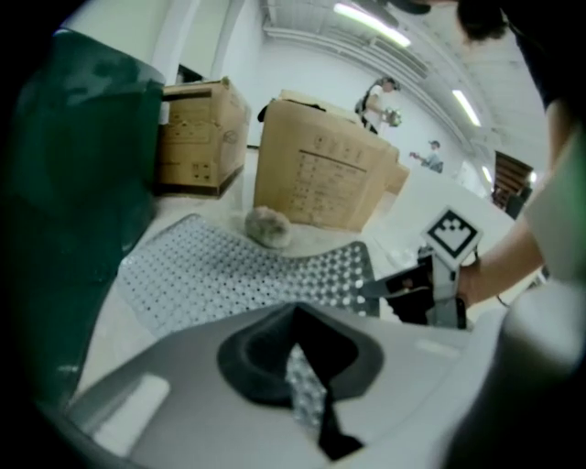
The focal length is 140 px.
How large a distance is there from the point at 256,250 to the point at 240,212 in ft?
0.817

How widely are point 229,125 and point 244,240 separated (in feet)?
1.788

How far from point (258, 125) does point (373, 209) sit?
3.045 meters

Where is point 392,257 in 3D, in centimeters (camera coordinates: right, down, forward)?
(45.5, 10.8, 56.6)

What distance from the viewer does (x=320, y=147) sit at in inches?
16.65

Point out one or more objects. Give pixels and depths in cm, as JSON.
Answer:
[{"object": "mat", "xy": [239, 270], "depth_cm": 36.2}]

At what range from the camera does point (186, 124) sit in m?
0.385

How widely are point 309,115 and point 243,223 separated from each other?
0.457m

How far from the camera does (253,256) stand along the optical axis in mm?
414

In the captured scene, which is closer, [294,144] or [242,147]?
[294,144]

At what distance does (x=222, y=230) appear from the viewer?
18.48 inches

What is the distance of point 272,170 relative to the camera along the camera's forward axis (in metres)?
0.461

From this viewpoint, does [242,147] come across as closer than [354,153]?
No

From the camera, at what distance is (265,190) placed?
505 mm

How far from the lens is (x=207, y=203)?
1.931 feet

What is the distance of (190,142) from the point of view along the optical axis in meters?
0.441

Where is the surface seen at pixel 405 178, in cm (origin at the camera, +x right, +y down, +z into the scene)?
(241.2, -124.9, 243.4)

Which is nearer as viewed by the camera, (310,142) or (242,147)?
(310,142)
